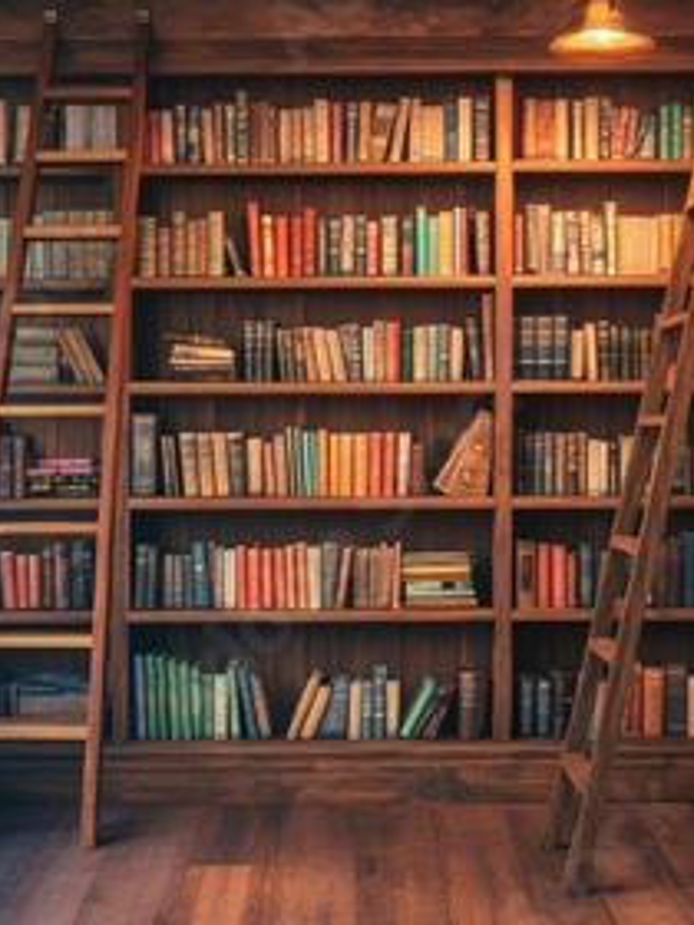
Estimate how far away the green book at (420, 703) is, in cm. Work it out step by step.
Endpoints: (434, 677), (405, 739)
Actual span ≈ 24.8 cm
Span in the image = √((434 - 405)² + (739 - 677)²) = 68 px
Focal length ≈ 1590 px
Distance = focal length × actual span / span in the image = 1590 × 24.8 / 68 = 579.9 cm
